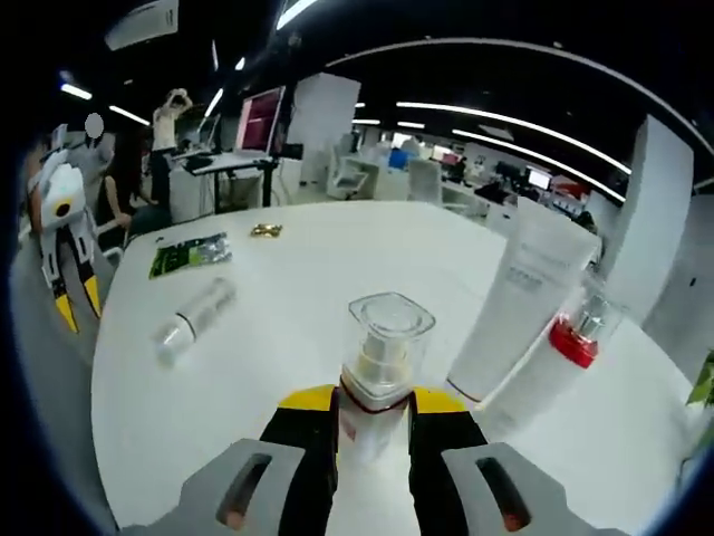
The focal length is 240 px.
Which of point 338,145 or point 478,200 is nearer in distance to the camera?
point 478,200

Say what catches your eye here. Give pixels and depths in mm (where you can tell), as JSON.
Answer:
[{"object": "red-collared bottle", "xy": [558, 364], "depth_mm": 103}, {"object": "white tube", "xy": [518, 302], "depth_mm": 127}, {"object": "clear-capped pump bottle", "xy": [383, 369]}]

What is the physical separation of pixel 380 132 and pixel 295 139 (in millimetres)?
1981

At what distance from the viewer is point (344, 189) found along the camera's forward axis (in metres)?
2.750

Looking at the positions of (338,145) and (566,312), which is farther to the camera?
(338,145)

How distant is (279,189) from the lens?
1.872 meters

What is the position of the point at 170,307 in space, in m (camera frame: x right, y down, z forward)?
(-0.256, 0.035, 0.218)

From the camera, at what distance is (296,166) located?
189.3cm

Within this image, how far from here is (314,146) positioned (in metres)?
3.771

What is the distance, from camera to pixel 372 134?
15.042 ft

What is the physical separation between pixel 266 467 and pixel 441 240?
624mm

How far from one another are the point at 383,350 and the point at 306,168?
4.502 m

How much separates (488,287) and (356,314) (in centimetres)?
41.5

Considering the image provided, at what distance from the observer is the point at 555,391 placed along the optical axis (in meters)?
0.105

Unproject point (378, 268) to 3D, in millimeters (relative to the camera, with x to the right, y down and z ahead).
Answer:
(13, -19, 406)

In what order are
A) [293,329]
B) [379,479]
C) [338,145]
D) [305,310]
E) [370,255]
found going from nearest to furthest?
[379,479] < [293,329] < [305,310] < [370,255] < [338,145]

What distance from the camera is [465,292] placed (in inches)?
15.54

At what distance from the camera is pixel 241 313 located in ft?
0.815
